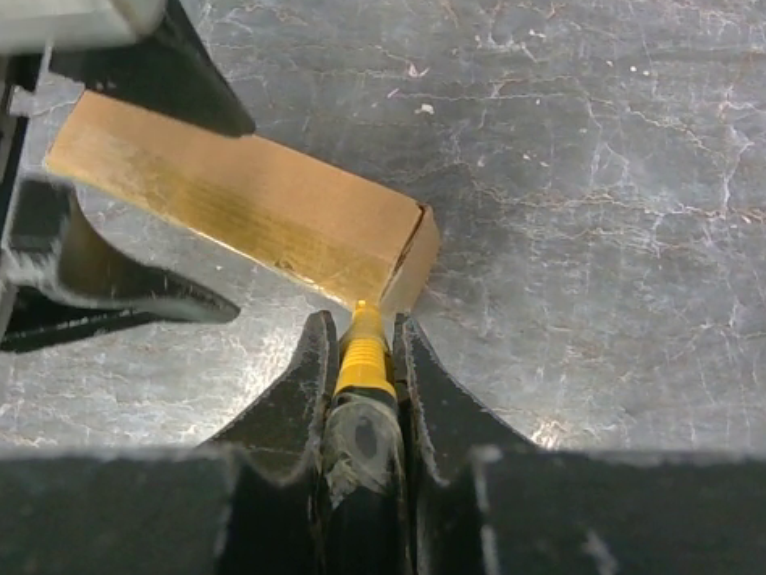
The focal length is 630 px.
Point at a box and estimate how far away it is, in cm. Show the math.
Pixel: (322, 225)
Endpoints: (225, 244), (270, 141)
Apparent size = √((270 - 225)² + (244 - 141)²) = 112 px
True size ≈ 5.1 cm
Depth = focal length × true size / apparent size = 630 × 5.1 / 112 = 28.7 cm
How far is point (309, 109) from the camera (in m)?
0.38
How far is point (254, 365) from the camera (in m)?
0.37
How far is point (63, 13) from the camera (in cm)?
11.0
